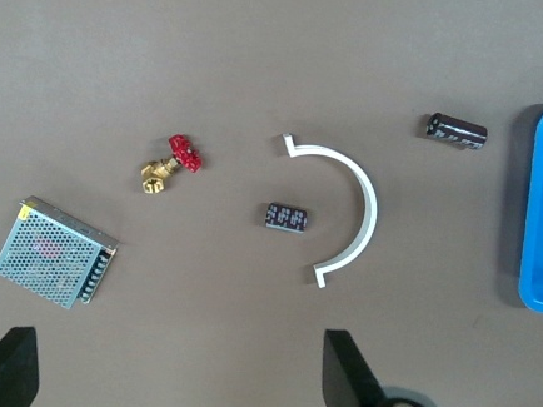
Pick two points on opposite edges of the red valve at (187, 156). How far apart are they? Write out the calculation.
Real span ≈ 5.1 cm
Endpoints: (172, 136), (198, 170)
Apparent span = √((198 - 172)² + (170 - 136)²) = 43 px
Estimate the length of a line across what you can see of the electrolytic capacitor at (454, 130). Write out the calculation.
Real span ≈ 7.1 cm
Endpoints: (427, 122), (486, 141)
Apparent span = √((486 - 427)² + (141 - 122)²) = 62 px
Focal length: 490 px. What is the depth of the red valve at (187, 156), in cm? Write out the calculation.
Distance from the camera = focal length · real span / apparent span = 490 · 5.1 / 43 = 58.1 cm
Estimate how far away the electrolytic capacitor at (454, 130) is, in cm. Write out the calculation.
Distance from the camera = focal length · real span / apparent span = 490 · 7.1 / 62 = 56.1 cm
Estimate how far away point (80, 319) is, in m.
0.66
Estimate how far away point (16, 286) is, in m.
0.65
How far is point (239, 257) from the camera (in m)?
0.63
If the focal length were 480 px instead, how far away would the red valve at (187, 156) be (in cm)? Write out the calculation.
Distance from the camera = focal length · real span / apparent span = 480 · 5.1 / 43 = 56.9 cm
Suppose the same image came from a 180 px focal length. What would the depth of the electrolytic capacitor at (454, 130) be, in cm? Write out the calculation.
Distance from the camera = focal length · real span / apparent span = 180 · 7.1 / 62 = 20.6 cm
